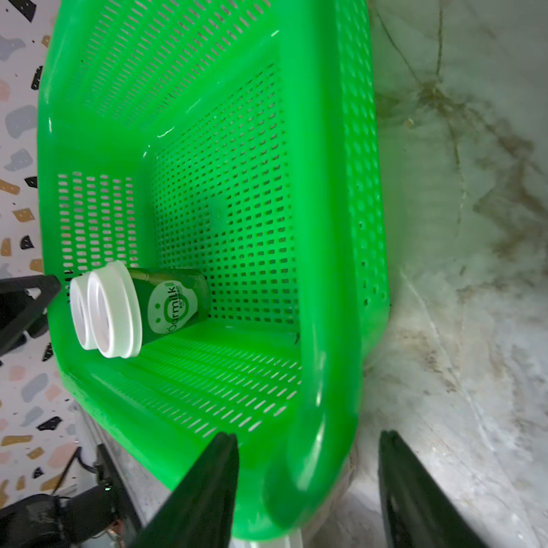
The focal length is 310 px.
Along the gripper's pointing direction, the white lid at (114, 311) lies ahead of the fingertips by 117 mm.
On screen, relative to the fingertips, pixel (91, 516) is lower.
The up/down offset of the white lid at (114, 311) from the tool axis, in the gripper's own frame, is 31 mm down.
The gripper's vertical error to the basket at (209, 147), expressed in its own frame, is 59 mm up.
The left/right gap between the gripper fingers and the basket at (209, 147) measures 88 mm left.
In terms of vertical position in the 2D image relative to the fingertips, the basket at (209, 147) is further up.
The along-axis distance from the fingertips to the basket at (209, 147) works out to 221 mm.
